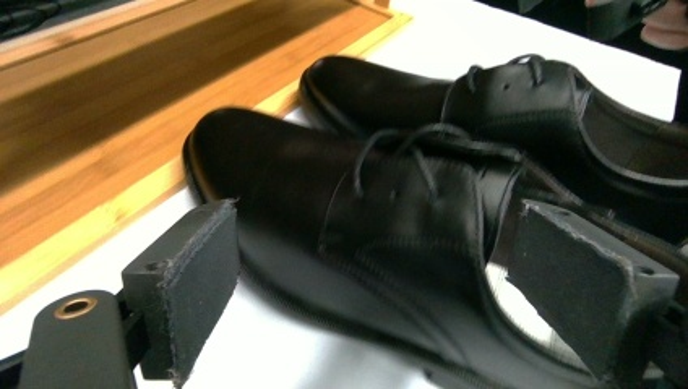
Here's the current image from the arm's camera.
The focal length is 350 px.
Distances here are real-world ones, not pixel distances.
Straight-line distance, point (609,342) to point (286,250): one hundred thirty-eight millimetres.
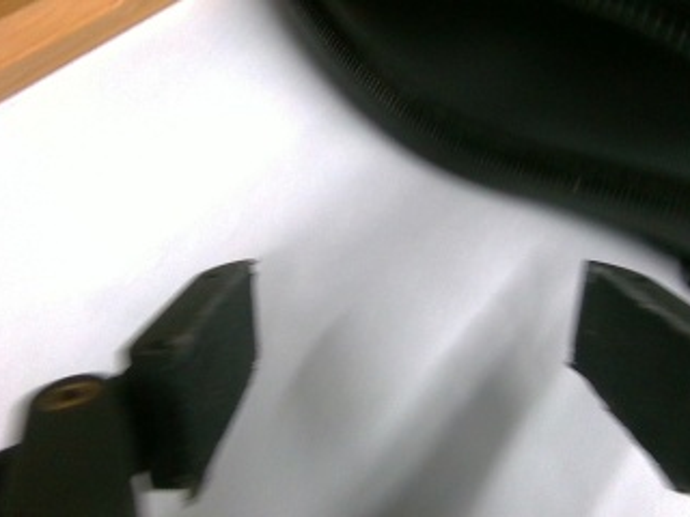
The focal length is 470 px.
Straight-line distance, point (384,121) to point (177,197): seventy millimetres.
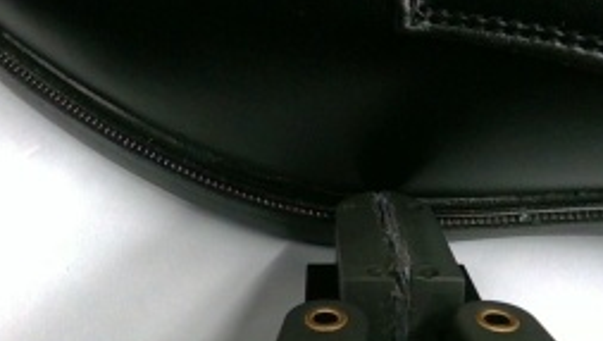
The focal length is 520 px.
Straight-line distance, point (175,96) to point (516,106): sixty-four millimetres.
